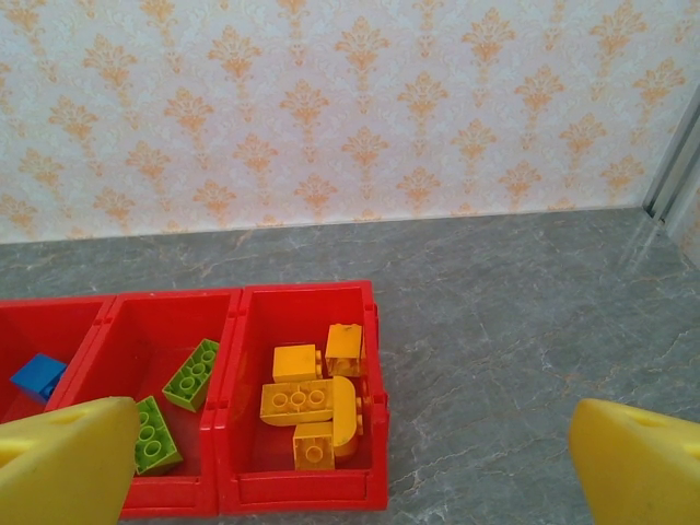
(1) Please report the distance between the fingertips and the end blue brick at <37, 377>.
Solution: Estimated at 16.6 inches.
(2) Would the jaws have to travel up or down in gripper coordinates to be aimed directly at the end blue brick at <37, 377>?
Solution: Shift down.
